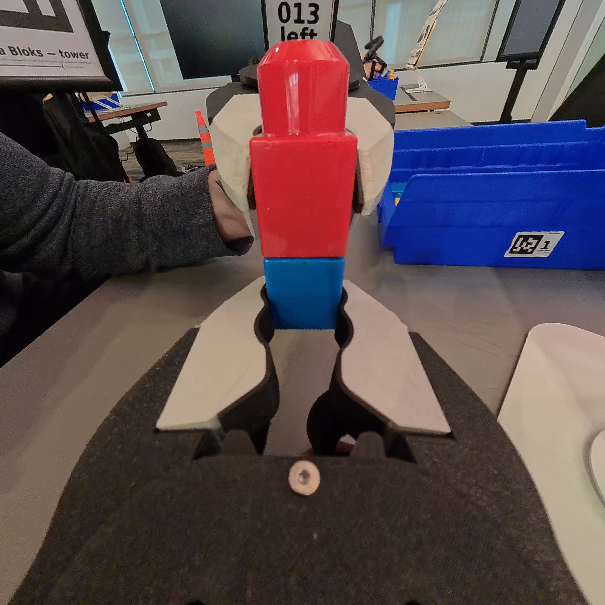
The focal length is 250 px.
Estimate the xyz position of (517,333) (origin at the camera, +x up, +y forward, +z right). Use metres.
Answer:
(-0.026, 0.218, 0.185)

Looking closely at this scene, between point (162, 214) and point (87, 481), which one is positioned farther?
point (162, 214)

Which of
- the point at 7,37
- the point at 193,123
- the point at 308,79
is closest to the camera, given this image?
the point at 308,79

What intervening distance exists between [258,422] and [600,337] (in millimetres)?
284

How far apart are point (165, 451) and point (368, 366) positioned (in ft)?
0.185

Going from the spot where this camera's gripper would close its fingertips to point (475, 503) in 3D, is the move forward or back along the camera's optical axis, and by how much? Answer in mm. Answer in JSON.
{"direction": "back", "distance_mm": 93}

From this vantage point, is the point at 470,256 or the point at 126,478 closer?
the point at 126,478

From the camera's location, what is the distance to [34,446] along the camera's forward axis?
0.583 feet

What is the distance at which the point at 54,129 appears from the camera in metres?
1.092

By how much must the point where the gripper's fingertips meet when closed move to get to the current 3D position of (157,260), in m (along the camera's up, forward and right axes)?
(0.039, 0.161, -0.174)

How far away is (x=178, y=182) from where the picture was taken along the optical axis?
26.2cm

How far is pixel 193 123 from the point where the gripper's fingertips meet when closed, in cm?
569.1

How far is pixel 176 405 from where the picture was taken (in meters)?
0.066

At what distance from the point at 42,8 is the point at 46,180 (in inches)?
18.41

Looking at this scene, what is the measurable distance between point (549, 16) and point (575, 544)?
1.794 meters

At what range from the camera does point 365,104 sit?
0.132 meters

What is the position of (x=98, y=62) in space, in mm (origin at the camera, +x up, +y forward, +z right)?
(491, 520, -417)

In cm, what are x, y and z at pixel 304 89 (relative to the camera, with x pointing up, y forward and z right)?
(5.7, 6.8, 0.1)

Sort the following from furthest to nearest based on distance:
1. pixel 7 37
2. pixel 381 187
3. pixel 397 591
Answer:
pixel 7 37
pixel 381 187
pixel 397 591

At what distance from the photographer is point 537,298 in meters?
0.246

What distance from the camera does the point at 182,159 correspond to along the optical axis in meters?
3.864

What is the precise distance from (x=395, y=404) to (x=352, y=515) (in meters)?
0.030

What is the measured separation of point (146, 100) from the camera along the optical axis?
4518 mm

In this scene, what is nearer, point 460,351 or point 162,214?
point 460,351

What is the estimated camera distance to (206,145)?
2420mm

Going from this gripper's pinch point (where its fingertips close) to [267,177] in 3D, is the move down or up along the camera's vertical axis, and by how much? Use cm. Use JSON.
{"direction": "up", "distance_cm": 2.9}

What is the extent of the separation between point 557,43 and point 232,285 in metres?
5.541
